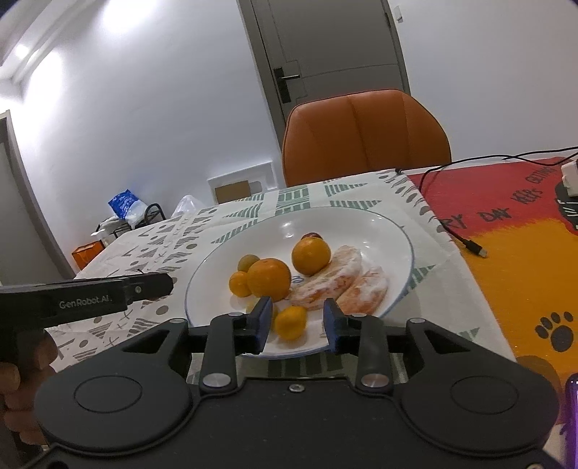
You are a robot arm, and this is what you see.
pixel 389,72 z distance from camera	135.2cm.
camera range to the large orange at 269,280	22.9cm.
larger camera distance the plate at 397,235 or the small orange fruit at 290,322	The plate.
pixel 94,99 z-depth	143.5cm.
